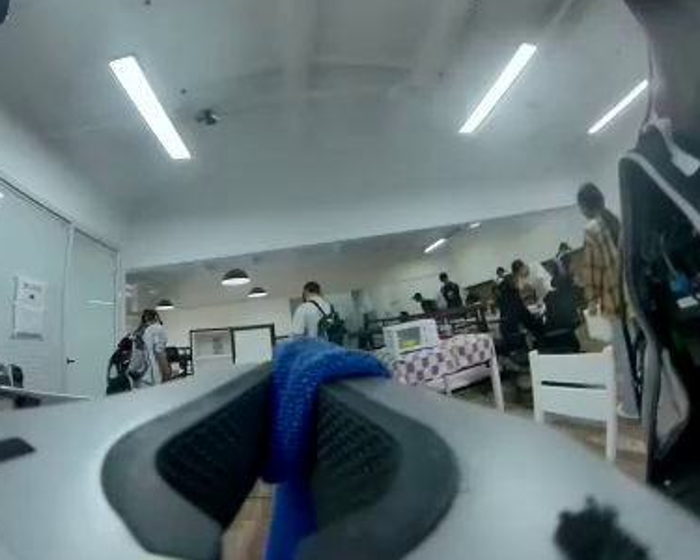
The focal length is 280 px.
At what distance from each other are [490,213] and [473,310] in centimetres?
147.1

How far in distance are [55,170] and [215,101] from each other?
6.314 feet

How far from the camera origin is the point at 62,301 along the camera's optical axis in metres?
1.765

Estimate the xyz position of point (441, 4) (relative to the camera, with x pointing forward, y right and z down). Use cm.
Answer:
(189.9, 103.3, -252.5)

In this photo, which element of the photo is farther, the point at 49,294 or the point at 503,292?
the point at 503,292

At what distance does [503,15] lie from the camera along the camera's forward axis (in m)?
2.029

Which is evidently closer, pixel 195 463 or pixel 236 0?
pixel 195 463

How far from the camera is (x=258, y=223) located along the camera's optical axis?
10.935 feet

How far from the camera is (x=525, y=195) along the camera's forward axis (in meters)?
4.320

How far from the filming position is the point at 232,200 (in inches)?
130.03

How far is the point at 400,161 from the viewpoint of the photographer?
12.869 feet

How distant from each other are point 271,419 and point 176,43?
304.9 cm

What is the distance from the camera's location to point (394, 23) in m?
2.077

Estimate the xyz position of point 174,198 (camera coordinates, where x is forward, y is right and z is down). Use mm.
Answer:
(3125, -2313, -1022)

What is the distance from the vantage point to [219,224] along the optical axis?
3216mm

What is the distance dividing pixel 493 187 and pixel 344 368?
4922mm

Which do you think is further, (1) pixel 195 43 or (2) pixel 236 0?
(1) pixel 195 43

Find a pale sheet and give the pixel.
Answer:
(27, 307)
